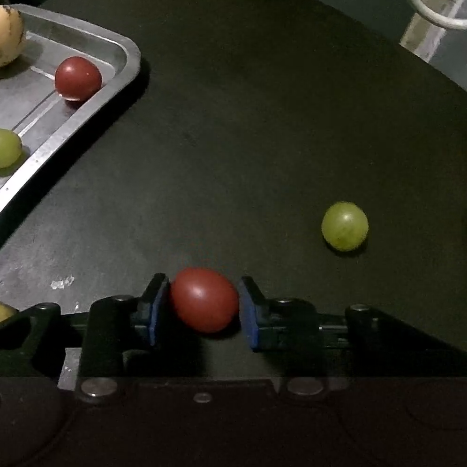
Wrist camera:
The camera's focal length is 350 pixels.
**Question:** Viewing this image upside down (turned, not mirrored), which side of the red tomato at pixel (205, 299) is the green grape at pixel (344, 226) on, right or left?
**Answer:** left

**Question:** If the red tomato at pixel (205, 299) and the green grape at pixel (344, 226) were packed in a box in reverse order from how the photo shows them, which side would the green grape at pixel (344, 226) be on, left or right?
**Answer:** left

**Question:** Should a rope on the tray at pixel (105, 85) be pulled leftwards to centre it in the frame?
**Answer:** no

